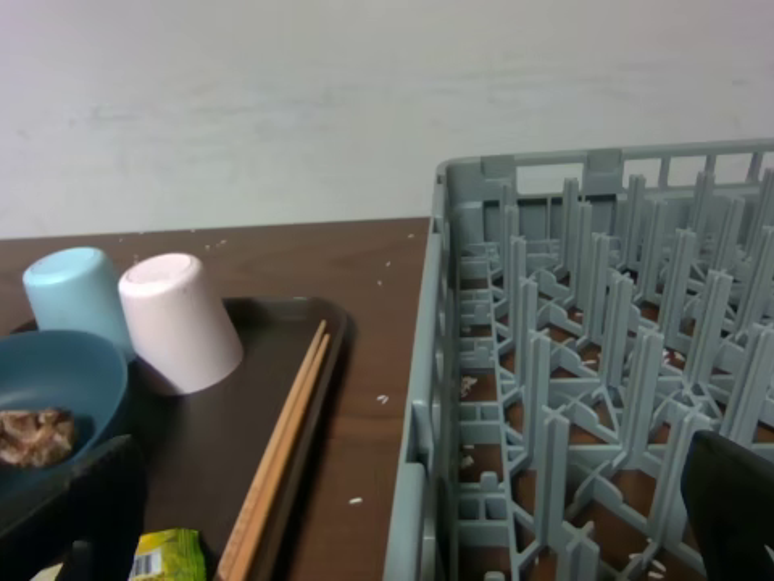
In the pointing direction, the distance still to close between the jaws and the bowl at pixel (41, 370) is 238 mm.
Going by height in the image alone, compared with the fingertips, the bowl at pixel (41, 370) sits higher.
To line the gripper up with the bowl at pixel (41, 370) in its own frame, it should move 270 mm to the left and 135 mm down.
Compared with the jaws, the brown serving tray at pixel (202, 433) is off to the left.
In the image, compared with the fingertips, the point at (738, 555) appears lower.
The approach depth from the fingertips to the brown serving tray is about 198 mm.
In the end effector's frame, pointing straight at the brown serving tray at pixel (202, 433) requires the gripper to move down.
